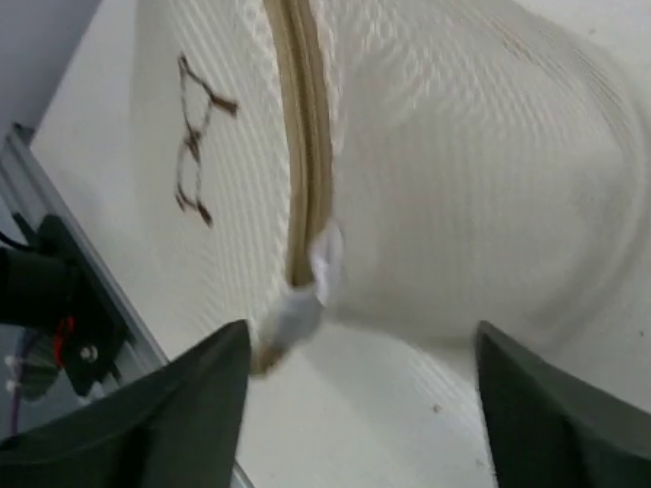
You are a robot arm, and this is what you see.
[INFO] the spot at pixel [174, 386] depth estimate: 10 cm
[INFO] front-most of the spot at pixel [522, 465], the spot at pixel [232, 389]: the spot at pixel [522, 465]
[INFO] depth to the spot at pixel [504, 446]: 11 cm
[INFO] the spot at pixel [484, 487] range from camera: 25 cm
[INFO] camera range to the spot at pixel [267, 481]: 34 cm
[INFO] the spot at pixel [484, 487] to the spot at pixel [267, 481] dist: 14 cm
[INFO] the spot at pixel [232, 389] / the spot at pixel [522, 465] distance: 6 cm
[INFO] distance camera to the spot at pixel [503, 394]: 12 cm
